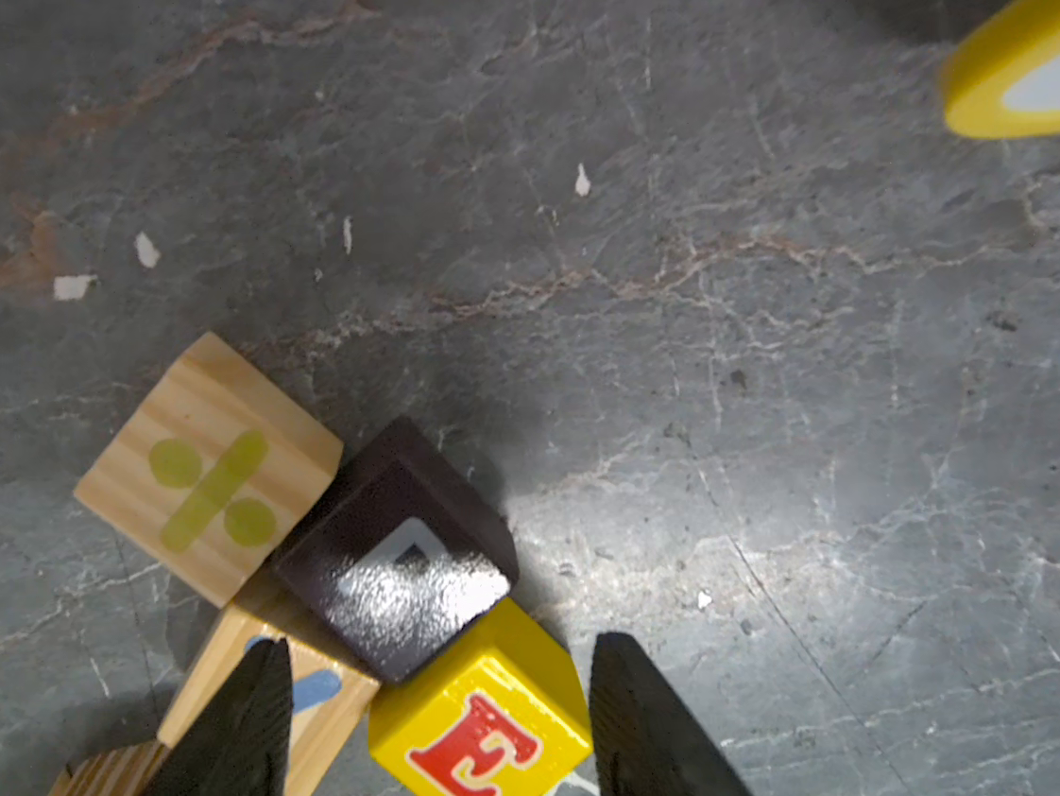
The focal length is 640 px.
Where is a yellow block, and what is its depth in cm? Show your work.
Position in the image: (478, 734)
Edges: (409, 788), (567, 654)
Apparent span = sqrt((567 - 409)**2 + (788 - 654)**2) = 207 px
Real span ~ 3.5 cm
Distance = focal length * real span / apparent span = 640 * 3.5 / 207 = 10.8 cm
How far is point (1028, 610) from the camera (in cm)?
12.5
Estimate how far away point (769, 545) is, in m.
0.120
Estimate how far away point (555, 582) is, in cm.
12.1
